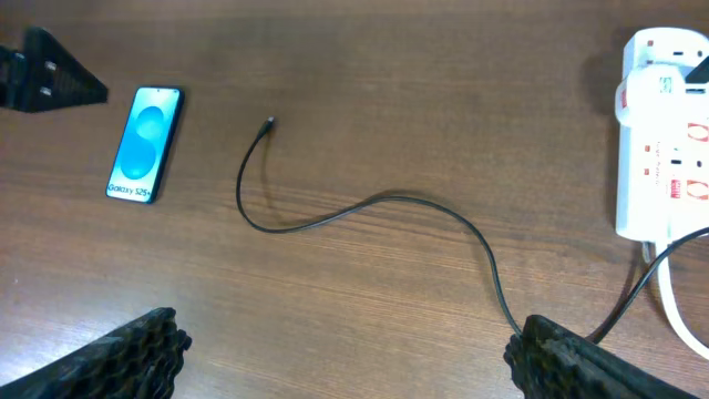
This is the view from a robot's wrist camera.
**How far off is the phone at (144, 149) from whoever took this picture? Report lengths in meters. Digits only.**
0.474

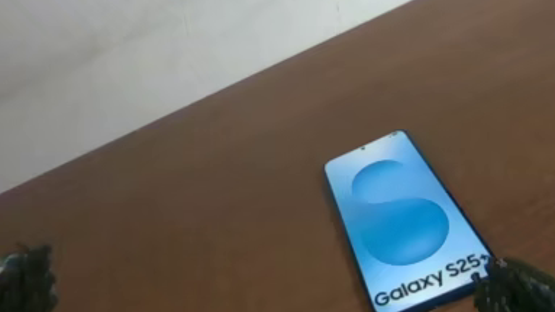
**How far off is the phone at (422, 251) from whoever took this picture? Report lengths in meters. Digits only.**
0.293

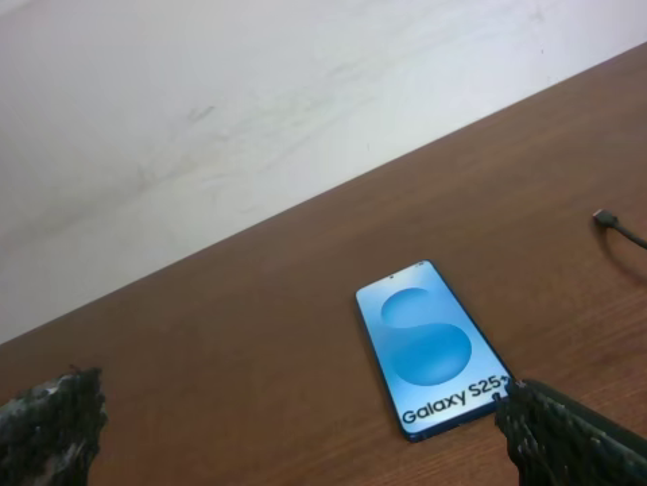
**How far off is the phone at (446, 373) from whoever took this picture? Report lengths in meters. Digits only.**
0.293

